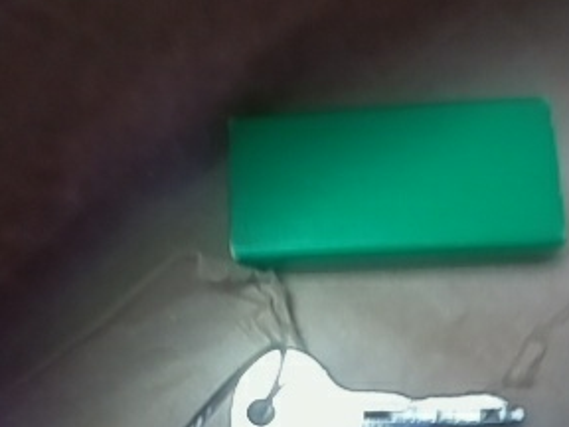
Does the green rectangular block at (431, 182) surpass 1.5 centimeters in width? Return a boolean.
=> True
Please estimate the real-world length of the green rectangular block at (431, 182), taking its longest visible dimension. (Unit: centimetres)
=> 5.9 centimeters.
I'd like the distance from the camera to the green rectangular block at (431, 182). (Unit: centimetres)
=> 11.9 centimeters.
